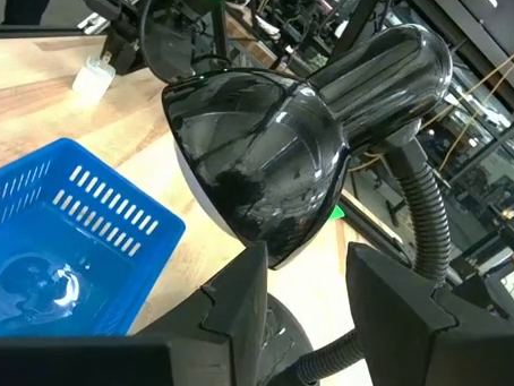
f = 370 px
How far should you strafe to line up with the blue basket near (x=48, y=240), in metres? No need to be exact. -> 0.18 metres to the left.
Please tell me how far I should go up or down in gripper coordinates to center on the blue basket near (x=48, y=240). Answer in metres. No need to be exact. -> 0.07 metres down.
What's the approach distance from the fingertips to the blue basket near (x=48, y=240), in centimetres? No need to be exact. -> 14 centimetres.
